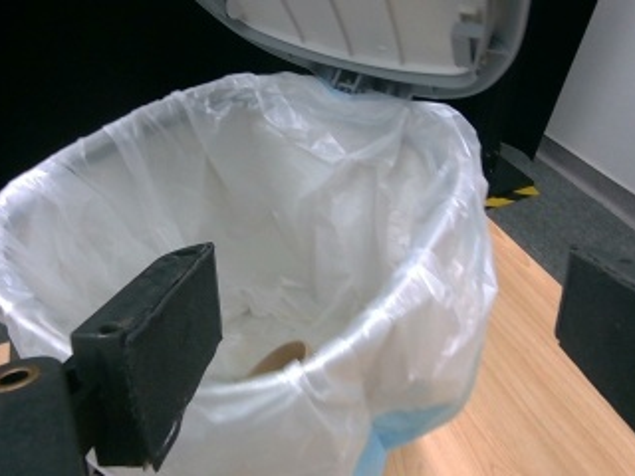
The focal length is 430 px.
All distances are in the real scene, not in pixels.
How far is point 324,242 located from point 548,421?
242 millimetres

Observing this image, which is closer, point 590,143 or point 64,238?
point 64,238

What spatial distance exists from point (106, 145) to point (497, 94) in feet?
4.441

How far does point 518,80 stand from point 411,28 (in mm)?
1328

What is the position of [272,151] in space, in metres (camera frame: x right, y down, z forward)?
(-0.029, -0.057, 0.289)

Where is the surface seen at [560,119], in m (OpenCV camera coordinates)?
(0.888, -0.432, 1.505)

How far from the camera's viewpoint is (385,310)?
0.146 meters

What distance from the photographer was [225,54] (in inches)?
44.08

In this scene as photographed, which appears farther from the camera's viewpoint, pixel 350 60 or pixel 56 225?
pixel 350 60

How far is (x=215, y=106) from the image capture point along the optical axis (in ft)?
0.890

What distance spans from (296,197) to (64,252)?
144 mm

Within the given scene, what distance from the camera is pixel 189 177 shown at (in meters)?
0.281

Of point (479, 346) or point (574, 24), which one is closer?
point (479, 346)

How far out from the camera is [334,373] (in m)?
0.136

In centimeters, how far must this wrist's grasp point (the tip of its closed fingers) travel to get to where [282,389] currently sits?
4.9

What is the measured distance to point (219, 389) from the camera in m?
0.126

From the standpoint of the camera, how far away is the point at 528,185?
1511mm

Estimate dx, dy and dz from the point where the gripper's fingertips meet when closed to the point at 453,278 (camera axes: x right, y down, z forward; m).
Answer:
(0.040, 0.011, 0.067)

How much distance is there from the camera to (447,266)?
0.574 ft

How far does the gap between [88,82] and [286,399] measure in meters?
1.152

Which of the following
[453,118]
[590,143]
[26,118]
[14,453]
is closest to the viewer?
[14,453]

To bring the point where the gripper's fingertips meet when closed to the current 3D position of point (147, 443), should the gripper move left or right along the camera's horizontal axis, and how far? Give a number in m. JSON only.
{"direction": "left", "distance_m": 0.044}

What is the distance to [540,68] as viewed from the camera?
1.252 metres

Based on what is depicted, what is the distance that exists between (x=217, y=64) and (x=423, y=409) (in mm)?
1119

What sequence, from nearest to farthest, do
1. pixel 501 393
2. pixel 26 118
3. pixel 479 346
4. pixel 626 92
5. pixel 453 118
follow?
pixel 479 346 → pixel 453 118 → pixel 501 393 → pixel 26 118 → pixel 626 92

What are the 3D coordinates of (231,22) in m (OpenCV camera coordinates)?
(-0.051, -0.129, 0.262)

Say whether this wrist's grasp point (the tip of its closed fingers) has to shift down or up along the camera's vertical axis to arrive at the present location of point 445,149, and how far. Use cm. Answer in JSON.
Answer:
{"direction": "up", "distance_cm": 5.2}
